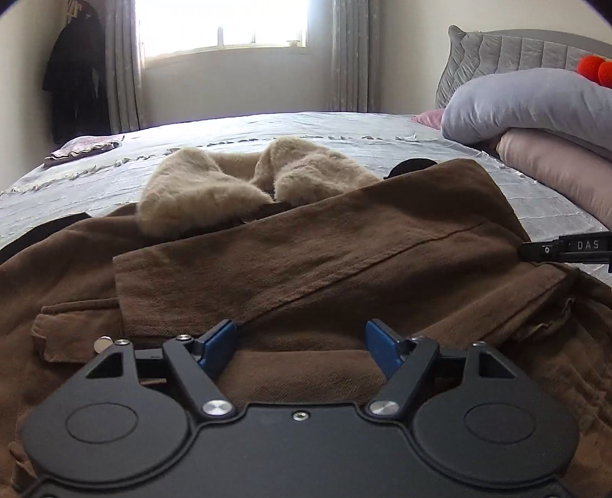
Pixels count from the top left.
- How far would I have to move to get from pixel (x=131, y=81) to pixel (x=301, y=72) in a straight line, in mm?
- Roughly 1310 millimetres
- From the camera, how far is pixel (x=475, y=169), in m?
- Roughly 0.259 metres
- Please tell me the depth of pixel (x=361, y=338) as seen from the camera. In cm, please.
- Roughly 15.2 centimetres
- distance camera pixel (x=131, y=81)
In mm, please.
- Roughly 1492 millimetres
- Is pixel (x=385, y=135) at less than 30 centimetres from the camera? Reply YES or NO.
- NO
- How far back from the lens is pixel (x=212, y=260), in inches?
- Roughly 7.2 inches
